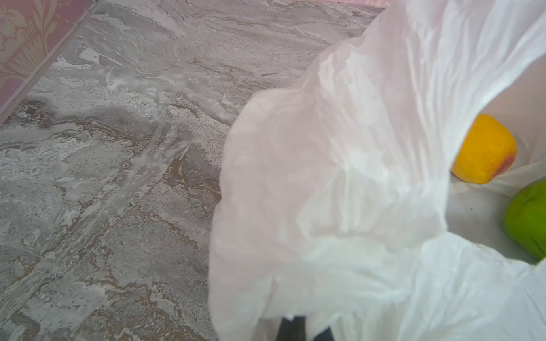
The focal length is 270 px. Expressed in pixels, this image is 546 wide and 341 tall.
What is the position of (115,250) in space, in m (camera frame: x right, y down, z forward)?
(-0.130, 0.062, 0.254)

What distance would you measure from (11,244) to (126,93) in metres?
0.177

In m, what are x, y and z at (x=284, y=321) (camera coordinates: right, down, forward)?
(0.004, 0.041, 0.083)

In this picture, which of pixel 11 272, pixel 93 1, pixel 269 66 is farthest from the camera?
pixel 93 1

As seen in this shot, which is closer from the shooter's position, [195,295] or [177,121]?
[195,295]

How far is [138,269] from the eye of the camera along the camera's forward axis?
24.5cm

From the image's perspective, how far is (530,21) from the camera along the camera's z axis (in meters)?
0.071

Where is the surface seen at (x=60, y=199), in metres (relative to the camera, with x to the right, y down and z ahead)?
(-0.192, 0.023, 0.279)

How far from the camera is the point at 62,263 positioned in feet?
0.817

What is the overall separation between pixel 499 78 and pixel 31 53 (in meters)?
0.566

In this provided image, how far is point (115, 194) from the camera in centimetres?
28.1

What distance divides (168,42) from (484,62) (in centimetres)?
42.2

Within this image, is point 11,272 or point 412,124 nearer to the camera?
point 412,124

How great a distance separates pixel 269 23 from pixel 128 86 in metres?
0.232

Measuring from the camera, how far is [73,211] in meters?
0.272

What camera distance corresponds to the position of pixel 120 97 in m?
0.346

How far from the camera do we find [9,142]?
0.311 m

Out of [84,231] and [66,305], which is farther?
[84,231]

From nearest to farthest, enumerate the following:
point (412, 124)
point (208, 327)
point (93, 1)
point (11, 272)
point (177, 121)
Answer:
point (412, 124)
point (208, 327)
point (11, 272)
point (177, 121)
point (93, 1)

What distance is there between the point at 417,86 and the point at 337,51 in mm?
33

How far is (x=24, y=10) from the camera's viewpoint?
41.3 cm

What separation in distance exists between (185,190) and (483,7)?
264mm

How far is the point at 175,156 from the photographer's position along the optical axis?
0.303m
